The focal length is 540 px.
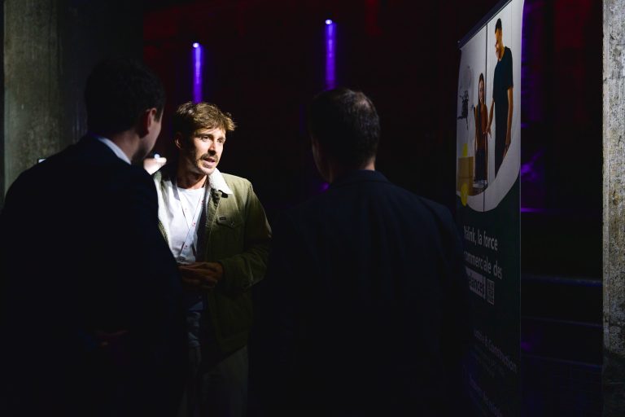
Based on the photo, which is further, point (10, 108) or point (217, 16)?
point (217, 16)

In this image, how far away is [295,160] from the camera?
740 centimetres

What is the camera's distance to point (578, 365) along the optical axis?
9.07ft

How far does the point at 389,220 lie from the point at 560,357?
10.4 ft

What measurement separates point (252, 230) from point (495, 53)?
144 cm

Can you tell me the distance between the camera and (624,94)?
2.24 m

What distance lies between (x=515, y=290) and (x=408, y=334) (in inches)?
39.1

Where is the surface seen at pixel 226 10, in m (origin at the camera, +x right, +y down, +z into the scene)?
(-1.20, -2.77, 7.61)

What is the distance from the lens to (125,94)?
1.45 m

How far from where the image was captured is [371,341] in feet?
4.73

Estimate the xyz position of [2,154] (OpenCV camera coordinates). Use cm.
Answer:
(-281, -49, 495)

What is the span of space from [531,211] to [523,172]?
1.44 feet

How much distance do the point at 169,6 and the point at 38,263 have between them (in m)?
7.10

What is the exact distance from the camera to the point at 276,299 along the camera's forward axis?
1.44m

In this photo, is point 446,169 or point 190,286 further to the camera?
point 446,169

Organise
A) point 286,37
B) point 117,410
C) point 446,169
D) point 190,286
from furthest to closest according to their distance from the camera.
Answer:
point 286,37
point 446,169
point 190,286
point 117,410

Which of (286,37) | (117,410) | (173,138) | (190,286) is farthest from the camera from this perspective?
(286,37)

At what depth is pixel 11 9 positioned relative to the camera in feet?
15.9

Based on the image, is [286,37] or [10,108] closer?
[10,108]

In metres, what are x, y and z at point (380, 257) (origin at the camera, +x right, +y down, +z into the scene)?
(0.18, 0.13, 1.44)

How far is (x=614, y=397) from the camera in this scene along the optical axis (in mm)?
2256

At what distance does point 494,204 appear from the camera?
2504 millimetres

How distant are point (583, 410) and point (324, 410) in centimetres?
190
